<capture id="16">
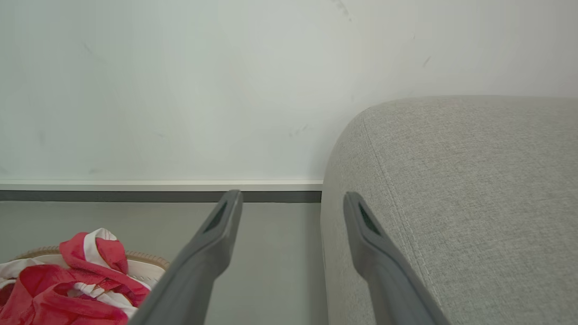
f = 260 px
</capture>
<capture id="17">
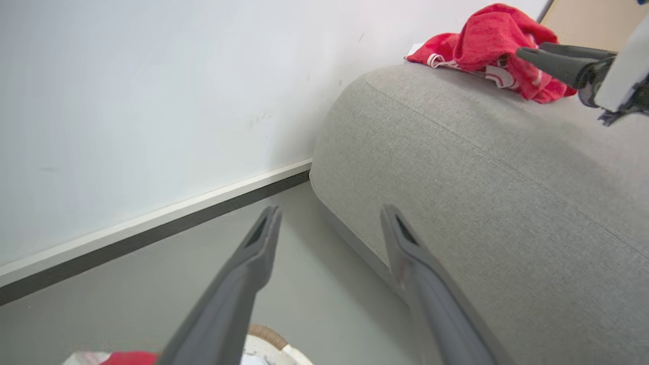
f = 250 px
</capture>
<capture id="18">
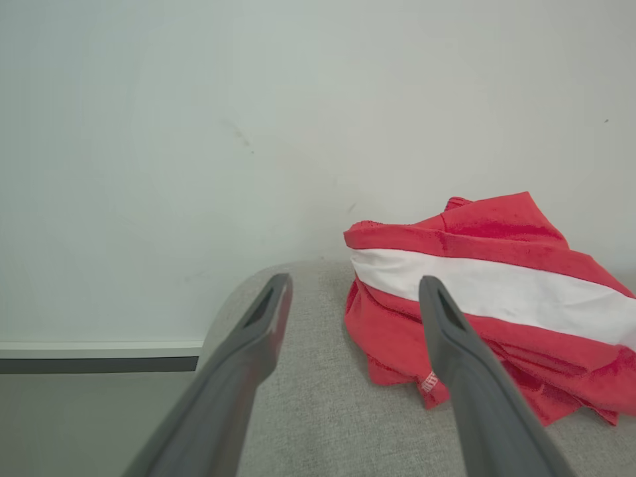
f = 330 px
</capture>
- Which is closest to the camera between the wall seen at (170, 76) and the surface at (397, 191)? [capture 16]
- The surface at (397, 191).
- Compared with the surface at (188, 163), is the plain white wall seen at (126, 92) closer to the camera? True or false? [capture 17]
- True.
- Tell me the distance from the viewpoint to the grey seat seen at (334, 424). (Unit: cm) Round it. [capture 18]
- Approximately 20 cm.
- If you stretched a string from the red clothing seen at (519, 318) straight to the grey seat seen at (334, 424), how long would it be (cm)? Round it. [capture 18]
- Approximately 14 cm.
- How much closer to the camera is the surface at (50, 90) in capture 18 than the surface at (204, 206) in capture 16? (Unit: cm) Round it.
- 29 cm.
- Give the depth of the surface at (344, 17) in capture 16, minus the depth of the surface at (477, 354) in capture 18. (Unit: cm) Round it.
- 36 cm.
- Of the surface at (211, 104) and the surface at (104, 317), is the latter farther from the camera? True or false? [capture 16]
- False.
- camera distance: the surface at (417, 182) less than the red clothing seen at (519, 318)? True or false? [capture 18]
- False.
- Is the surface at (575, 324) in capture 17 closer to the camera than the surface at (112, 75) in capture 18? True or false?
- True.
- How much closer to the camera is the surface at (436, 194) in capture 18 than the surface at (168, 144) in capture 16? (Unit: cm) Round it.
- 10 cm.
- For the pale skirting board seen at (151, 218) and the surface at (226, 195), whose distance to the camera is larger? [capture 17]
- The surface at (226, 195).
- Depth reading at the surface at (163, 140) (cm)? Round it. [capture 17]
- Approximately 37 cm.
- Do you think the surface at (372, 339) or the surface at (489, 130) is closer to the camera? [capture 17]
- The surface at (489, 130).
